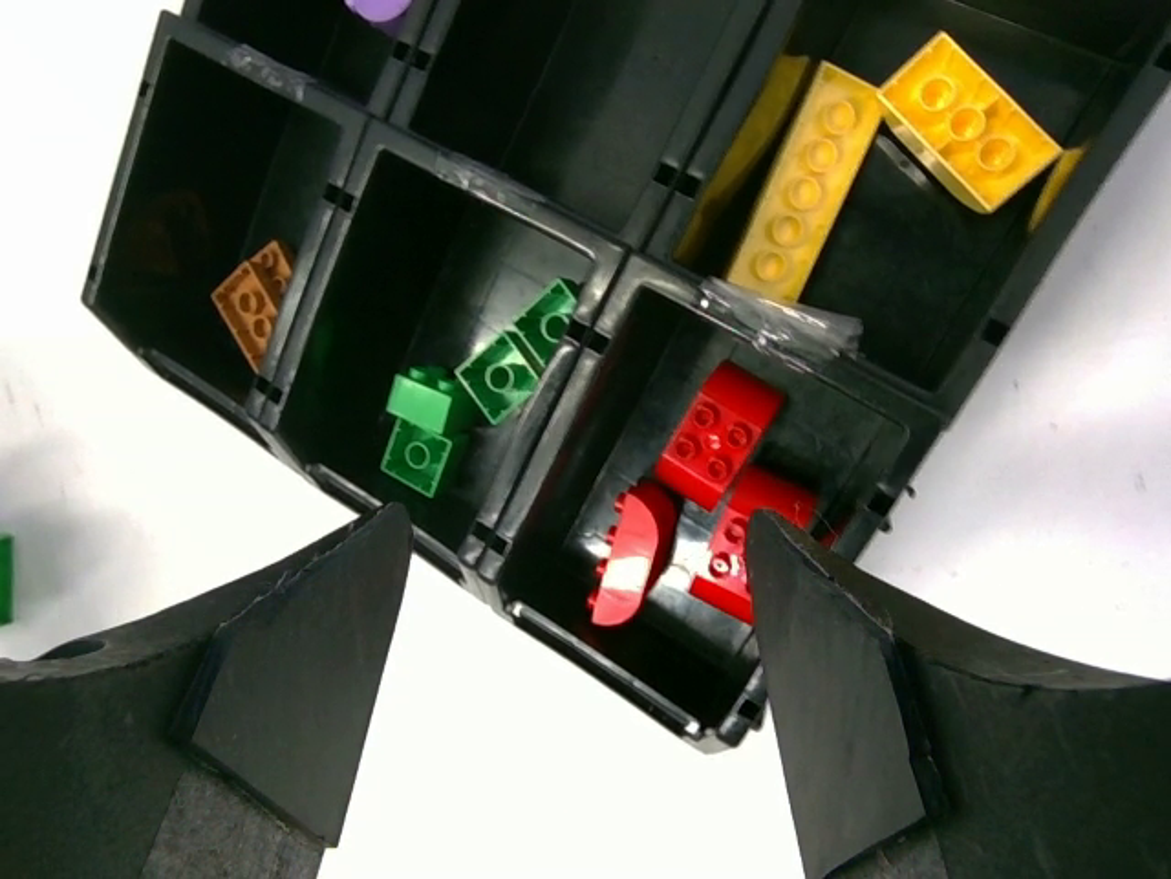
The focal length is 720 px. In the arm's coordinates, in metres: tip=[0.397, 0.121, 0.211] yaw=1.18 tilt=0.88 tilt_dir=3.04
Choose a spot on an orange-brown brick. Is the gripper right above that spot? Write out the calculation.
Orange-brown brick: at (249, 297)
Where the gripper would land: (723, 464)
Offset right in the picture ≈ -0.253 m
Offset up in the picture ≈ 0.083 m
Picture right, in the arm's axes = (cos(yaw), sin(yaw)) = (cos(1.18), sin(1.18)) = (0.381, 0.925)
Picture up, in the arm's axes = (-sin(yaw), cos(yaw)) = (-0.925, 0.381)
Move = offset right × picture right + offset up × picture up = -0.253 × (0.381, 0.925) + 0.083 × (-0.925, 0.381) = (-0.173, -0.202) m
New position = tip + move = (0.397, 0.121) + (-0.173, -0.202) = (0.224, -0.081) m
Distance to move = √((-0.173)² + (-0.202)²) = 0.266 m
Lined up (within 0.02 m)? 0.266 ≥ 0.02, so no
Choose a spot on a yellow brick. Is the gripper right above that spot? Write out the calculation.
Yellow brick: at (948, 110)
Where the gripper would land: (723, 464)
Offset right in the picture ≈ 0.086 m
Offset up in the picture ≈ 0.136 m
Picture right, in the arm's axes = (cos(yaw), sin(yaw)) = (cos(1.18), sin(1.18)) = (0.381, 0.925)
Picture up, in the arm's axes = (-sin(yaw), cos(yaw)) = (-0.925, 0.381)
Move = offset right × picture right + offset up × picture up = 0.086 × (0.381, 0.925) + 0.136 × (-0.925, 0.381) = (-0.093, 0.131) m
New position = tip + move = (0.397, 0.121) + (-0.093, 0.131) = (0.304, 0.252) m
Distance to move = √((-0.093)² + 0.131²) = 0.161 m
Lined up (within 0.02 m)? 0.161 ≥ 0.02, so no
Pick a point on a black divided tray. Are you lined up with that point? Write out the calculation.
Black divided tray: at (282, 138)
Where the gripper would land: (723, 464)
Offset right in the picture ≈ -0.236 m
Offset up in the picture ≈ 0.168 m
Picture right, in the arm's axes = (cos(yaw), sin(yaw)) = (cos(1.18), sin(1.18)) = (0.381, 0.925)
Picture up, in the arm's axes = (-sin(yaw), cos(yaw)) = (-0.925, 0.381)
Move = offset right × picture right + offset up × picture up = -0.236 × (0.381, 0.925) + 0.168 × (-0.925, 0.381) = (-0.245, -0.154) m
New position = tip + move = (0.397, 0.121) + (-0.245, -0.154) = (0.152, -0.033) m
Distance to move = √((-0.245)² + (-0.154)²) = 0.289 m
Lined up (within 0.02 m)? 0.289 ≥ 0.02, so no
